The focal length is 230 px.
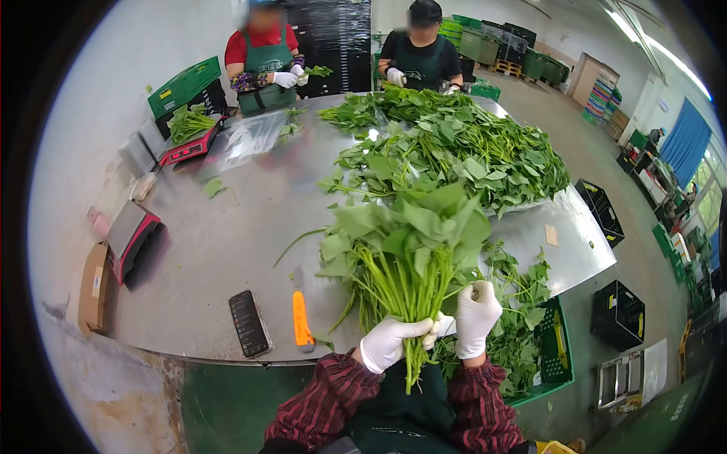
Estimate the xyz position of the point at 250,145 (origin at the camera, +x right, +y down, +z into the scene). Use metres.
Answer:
(-0.593, -0.413, 0.849)

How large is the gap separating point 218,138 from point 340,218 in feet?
3.762

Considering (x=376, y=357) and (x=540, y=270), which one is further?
(x=540, y=270)

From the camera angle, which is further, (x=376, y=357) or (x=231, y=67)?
(x=231, y=67)

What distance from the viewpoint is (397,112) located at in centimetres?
88.6

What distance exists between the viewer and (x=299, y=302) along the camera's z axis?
19.42 inches

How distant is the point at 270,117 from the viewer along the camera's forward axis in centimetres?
97.7

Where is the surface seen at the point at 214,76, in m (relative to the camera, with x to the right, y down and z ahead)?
(-1.457, -1.395, 1.213)

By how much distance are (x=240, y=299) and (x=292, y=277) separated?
15.0 cm

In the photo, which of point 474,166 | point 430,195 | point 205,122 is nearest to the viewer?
point 430,195

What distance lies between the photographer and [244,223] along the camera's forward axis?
63.4cm

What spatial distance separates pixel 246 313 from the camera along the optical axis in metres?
0.467

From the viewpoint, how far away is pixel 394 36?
37.64 inches

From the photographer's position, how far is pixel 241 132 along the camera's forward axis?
938mm

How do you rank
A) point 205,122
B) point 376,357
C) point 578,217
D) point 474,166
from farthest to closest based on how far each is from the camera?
point 205,122 > point 578,217 > point 474,166 > point 376,357

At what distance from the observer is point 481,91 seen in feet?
8.781

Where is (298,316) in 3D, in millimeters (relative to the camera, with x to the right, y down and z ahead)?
(-193, 174, 478)

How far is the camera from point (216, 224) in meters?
0.632

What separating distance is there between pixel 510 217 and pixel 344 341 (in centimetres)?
63.8

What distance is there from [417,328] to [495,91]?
3482mm

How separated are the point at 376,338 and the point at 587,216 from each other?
103.9 centimetres

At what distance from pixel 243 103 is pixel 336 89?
1565 mm

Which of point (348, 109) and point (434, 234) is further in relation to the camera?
point (348, 109)
